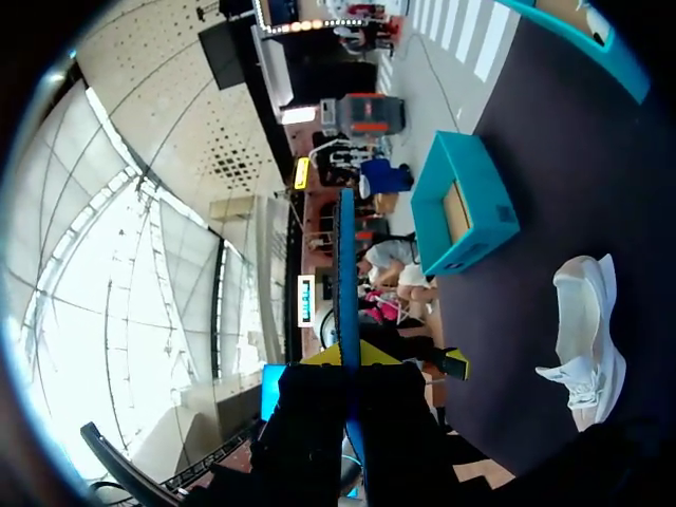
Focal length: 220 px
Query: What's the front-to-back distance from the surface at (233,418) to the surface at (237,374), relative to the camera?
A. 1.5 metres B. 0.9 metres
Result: B. 0.9 metres
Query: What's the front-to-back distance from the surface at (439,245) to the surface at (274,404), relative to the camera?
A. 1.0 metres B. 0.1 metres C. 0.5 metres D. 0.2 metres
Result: C. 0.5 metres
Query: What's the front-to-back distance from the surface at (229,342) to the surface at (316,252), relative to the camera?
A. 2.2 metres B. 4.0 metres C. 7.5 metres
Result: A. 2.2 metres
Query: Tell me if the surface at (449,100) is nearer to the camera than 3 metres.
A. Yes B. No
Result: A. Yes
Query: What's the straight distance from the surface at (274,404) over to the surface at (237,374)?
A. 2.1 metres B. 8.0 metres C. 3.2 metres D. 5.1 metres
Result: D. 5.1 metres
